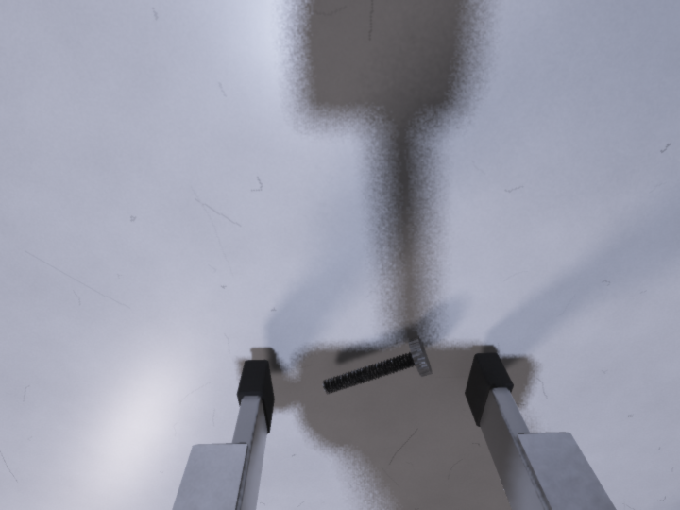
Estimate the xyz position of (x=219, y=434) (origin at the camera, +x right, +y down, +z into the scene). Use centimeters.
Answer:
(-5.7, 8.6, 17.6)

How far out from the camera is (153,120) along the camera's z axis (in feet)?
0.348

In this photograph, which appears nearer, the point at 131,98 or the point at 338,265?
the point at 131,98

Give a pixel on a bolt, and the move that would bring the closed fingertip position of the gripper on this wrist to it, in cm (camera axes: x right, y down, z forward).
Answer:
(382,368), offset (0.4, -0.6, -0.7)

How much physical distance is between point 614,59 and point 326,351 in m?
0.131

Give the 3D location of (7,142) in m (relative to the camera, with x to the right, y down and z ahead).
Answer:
(-0.098, -0.033, 0.109)

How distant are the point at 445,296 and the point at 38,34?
0.470ft

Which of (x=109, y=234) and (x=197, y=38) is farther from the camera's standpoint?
(x=109, y=234)

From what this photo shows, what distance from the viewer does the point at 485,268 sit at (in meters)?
0.130

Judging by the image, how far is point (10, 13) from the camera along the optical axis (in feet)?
0.307

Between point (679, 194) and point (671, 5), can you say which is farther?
point (679, 194)

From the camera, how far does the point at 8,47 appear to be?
9.7cm

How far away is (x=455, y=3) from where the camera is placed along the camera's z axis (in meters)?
0.092

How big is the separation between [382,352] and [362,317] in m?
0.020

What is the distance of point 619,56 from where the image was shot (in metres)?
0.098

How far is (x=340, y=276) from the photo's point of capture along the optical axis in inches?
5.20

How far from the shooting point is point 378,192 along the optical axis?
0.383 ft
